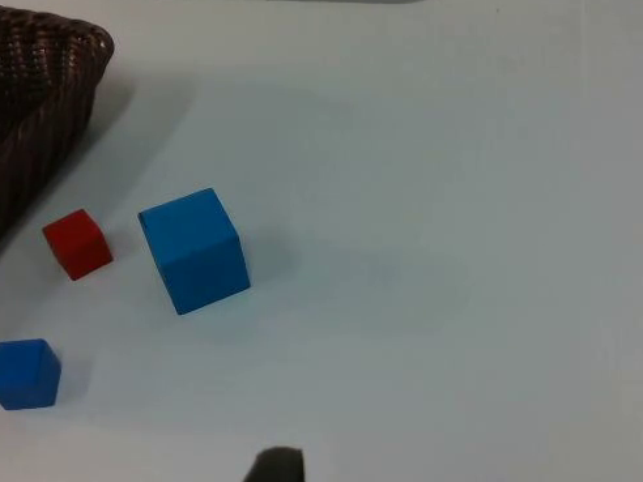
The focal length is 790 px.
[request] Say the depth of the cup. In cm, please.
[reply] I'd need a view that shows the cup, and this one doesn't.
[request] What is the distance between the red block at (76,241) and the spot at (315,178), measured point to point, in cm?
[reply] 17.1cm
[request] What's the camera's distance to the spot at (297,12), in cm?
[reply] 72.9cm
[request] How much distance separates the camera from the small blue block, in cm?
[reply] 44.2cm
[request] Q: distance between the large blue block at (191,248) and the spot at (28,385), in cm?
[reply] 11.7cm
